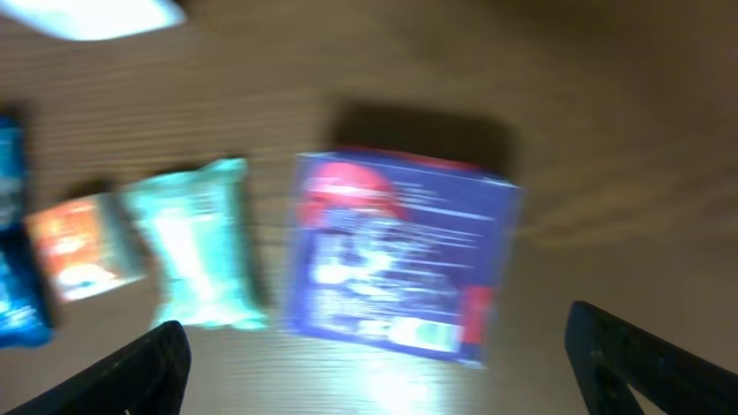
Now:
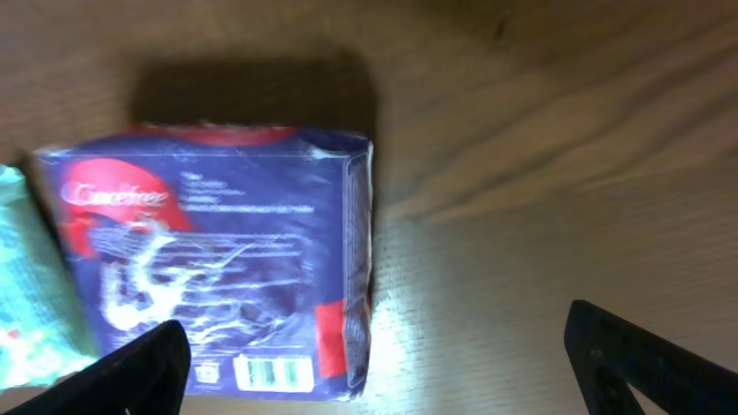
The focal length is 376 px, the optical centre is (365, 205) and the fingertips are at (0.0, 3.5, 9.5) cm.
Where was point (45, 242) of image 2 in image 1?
[242, 217]
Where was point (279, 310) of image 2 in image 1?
[452, 286]
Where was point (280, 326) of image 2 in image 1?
[451, 298]
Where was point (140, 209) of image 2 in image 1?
[368, 200]
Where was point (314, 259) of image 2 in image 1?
[484, 254]
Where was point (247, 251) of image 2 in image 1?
[442, 240]
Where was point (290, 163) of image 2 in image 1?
[483, 186]
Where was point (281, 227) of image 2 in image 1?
[469, 228]
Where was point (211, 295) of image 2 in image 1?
[410, 266]
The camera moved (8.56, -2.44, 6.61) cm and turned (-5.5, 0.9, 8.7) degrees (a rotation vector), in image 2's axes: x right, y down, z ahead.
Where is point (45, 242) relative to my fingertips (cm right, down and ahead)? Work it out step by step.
Match in image 1: (242, 217)
Lens distortion: small
Corrected for the turn = (242, 217) rotated by (5.5, -0.9, -8.7) degrees = (236, 200)
Disparity in x = 236 - 45 = 191 px
Pixels from centre = 236 - 365 = -129 px
Depth = (focal length · move right - pixels from centre · move ahead) / disparity = (376 · 8.56 - (-129) · 6.61) / 191 = (3218.56 - (-852.69)) / 191 = 4071.25 / 191 = 21.3 cm
Right of the camera ≈ -18.4 cm
Down from the camera ≈ 2.1 cm
Offset = (right, down, depth) - fingertips = (-18.4, 2.1, 21.3) - (0.0, 3.5, 9.5) = (-18.4, -1.4, 11.8) cm
Between the fingers? no
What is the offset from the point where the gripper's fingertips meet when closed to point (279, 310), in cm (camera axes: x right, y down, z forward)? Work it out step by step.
Match in image 1: (452, 286)
Lens distortion: small
Corrected for the turn = (452, 286) rotated by (5.5, -0.9, -8.7) degrees = (453, 235)
Disparity in x = 453 - 279 = 174 px
Pixels from centre = 453 - 365 = 88 px
Depth = (focal length · move right - pixels from centre · move ahead) / disparity = (376 · 8.56 - 88 · 6.61) / 174 = (3218.56 - 581.68) / 174 = 2636.88 / 174 = 15.2 cm
Right of the camera = (x - centre x) · depth / focal length = (279 - 365) · 15.2 / 376 = -3.5 cm
Down from the camera = (y - centre y) · depth / focal length = (310 - 205) · 15.2 / 376 = 4.2 cm
Offset = (right, down, depth) - fingertips = (-3.5, 4.2, 15.2) - (0.0, 3.5, 9.5) = (-3.5, 0.7, 5.7) cm
Between the fingers? no
